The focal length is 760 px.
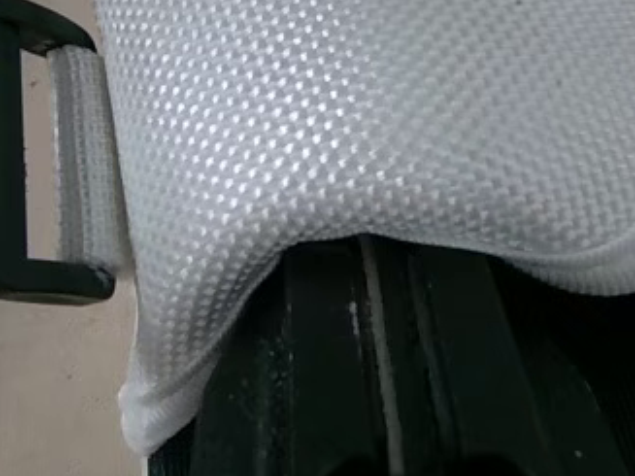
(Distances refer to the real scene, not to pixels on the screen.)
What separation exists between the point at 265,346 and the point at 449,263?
1.7cm

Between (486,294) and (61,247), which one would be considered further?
(61,247)

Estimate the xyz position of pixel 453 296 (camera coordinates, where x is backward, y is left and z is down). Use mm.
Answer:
(-64, -11, 5)

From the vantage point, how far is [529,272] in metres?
0.070

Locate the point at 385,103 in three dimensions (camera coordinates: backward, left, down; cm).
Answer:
(-6.4, -0.6, -1.1)

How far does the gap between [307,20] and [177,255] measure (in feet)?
0.078

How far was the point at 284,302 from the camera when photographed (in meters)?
0.065

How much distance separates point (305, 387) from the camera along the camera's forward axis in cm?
5.9

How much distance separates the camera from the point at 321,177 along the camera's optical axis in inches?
2.47

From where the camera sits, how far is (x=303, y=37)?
0.066 m

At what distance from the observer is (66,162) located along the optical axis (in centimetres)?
8.8

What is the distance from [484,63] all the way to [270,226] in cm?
2.4

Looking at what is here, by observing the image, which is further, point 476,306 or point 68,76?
point 68,76

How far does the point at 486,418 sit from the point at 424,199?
17 millimetres

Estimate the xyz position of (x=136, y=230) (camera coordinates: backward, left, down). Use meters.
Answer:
(-0.075, 0.018, -0.001)

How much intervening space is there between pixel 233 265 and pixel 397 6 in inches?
1.07

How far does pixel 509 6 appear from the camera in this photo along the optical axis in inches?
2.78

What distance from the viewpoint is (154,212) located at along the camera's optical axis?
0.233 feet

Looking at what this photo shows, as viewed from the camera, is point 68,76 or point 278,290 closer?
point 278,290

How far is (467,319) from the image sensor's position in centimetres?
6.3
